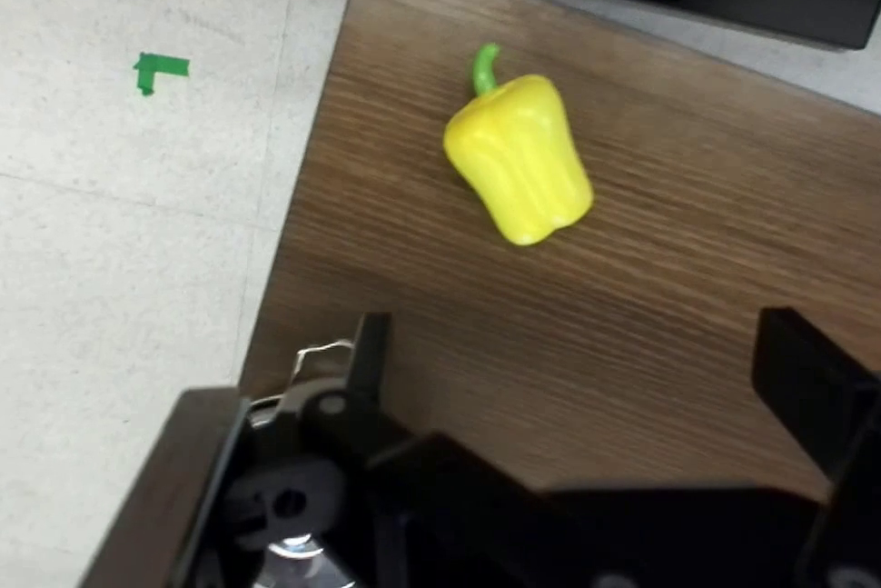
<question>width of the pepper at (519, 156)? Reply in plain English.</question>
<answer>It measures about 4.3 cm.</answer>
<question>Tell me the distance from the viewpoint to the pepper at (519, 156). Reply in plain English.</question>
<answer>I'd say 22.8 cm.</answer>
